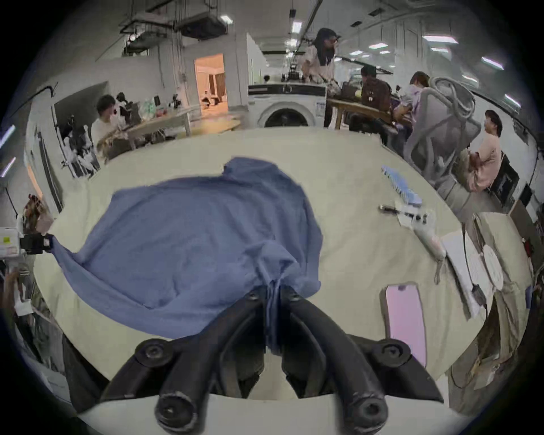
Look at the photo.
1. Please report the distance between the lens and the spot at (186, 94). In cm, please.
approximately 404.5 centimetres
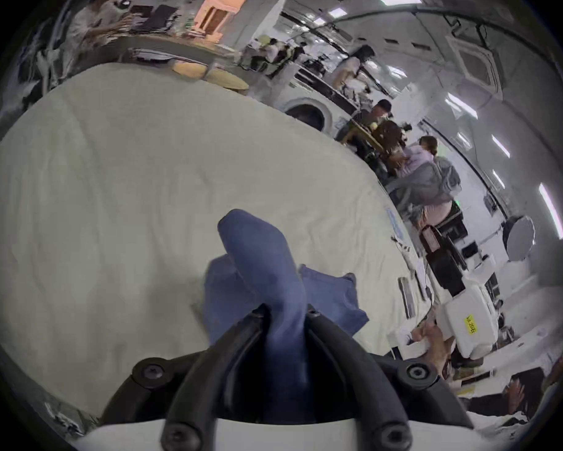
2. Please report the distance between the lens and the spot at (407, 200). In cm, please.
approximately 124.5 centimetres
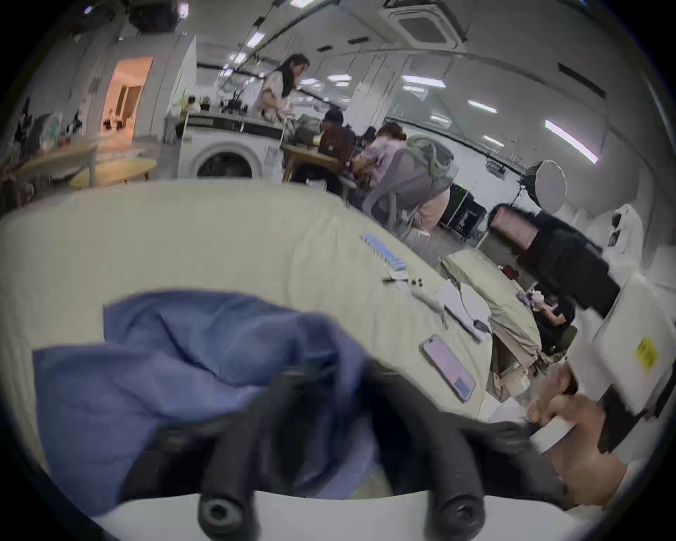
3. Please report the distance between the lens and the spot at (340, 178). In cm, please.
approximately 133.8 centimetres
